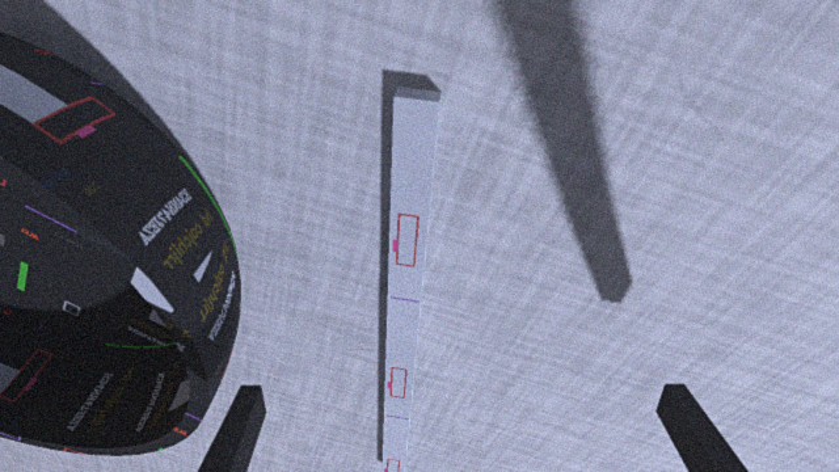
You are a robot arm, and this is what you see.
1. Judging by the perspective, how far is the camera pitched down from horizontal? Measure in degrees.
~50°
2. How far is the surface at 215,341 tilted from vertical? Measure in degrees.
~2°
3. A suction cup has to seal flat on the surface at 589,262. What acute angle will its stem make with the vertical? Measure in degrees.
~0°
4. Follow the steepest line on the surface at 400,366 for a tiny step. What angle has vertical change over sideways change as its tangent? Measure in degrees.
~0°
